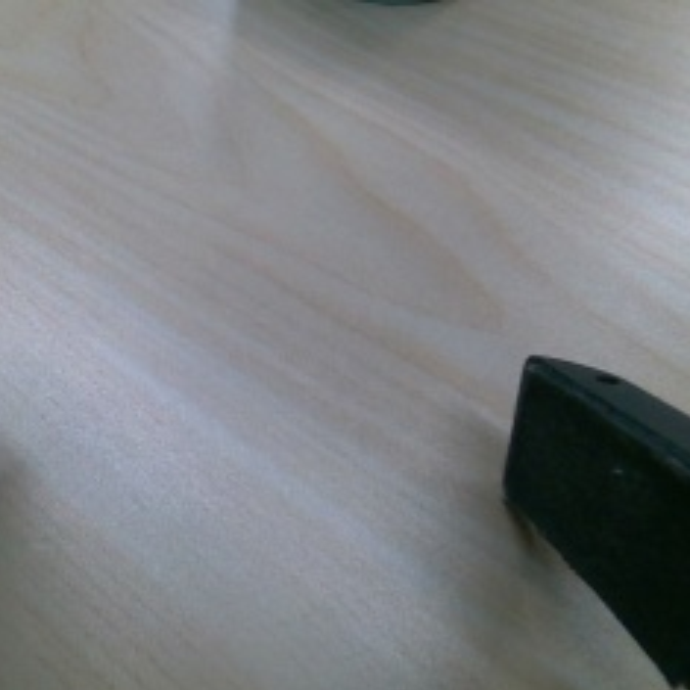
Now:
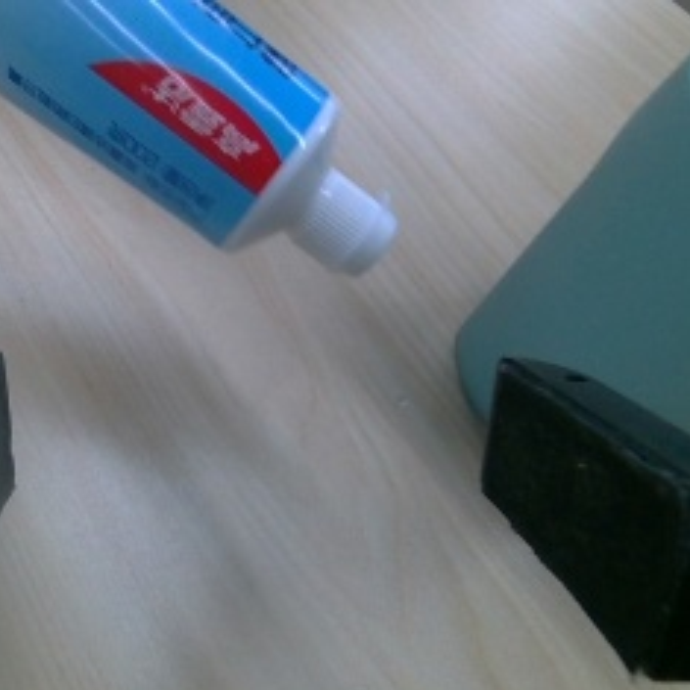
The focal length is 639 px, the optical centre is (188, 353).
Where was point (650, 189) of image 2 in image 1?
out of view
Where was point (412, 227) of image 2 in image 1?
out of view
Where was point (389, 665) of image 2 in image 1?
[242, 223]
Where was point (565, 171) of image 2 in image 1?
out of view
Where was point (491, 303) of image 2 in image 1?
out of view
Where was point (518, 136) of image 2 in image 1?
out of view
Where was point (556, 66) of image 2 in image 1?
out of view
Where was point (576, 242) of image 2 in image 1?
out of view
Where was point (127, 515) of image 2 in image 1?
out of view
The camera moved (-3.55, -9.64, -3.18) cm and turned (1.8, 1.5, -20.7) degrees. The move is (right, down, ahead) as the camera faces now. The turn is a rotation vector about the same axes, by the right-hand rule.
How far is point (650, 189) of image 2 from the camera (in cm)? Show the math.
Same point in image 1: out of view, so can't triangulate
Depth ≈ 13.2 cm
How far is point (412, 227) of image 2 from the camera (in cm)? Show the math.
Same point in image 1: out of view, so can't triangulate
Depth ≈ 23.4 cm
